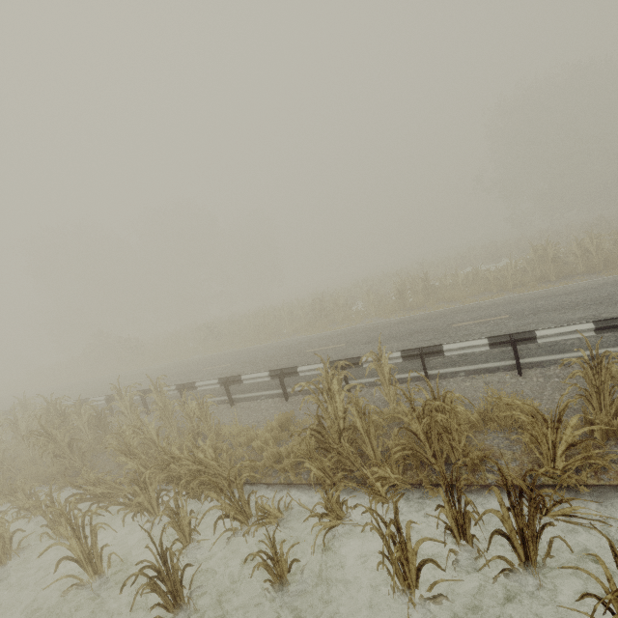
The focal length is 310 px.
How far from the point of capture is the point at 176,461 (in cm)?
579

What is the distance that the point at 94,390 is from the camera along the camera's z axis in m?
18.1

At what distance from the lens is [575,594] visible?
353 cm

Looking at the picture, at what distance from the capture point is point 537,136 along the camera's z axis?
34.2 m

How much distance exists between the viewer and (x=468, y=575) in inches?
155

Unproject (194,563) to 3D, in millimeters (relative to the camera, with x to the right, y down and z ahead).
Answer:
(-1921, 4272, 5188)

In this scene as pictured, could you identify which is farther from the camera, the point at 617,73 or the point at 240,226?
the point at 240,226

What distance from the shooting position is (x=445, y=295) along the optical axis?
16.5 m

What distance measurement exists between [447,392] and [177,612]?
15.4 ft

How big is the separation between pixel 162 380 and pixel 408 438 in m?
13.8

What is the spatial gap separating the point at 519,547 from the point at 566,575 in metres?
0.94

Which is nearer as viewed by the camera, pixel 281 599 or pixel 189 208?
pixel 281 599

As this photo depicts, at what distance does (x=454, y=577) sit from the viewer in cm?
405

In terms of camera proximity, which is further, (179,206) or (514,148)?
(179,206)

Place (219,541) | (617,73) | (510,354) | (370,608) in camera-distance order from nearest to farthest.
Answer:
(370,608) < (219,541) < (510,354) < (617,73)

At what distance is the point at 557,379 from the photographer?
21.1 ft

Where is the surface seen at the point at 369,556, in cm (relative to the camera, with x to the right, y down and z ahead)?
(91, 372, 464)

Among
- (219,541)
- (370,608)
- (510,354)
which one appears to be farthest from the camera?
(510,354)

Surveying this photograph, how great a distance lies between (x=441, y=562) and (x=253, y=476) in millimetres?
3539
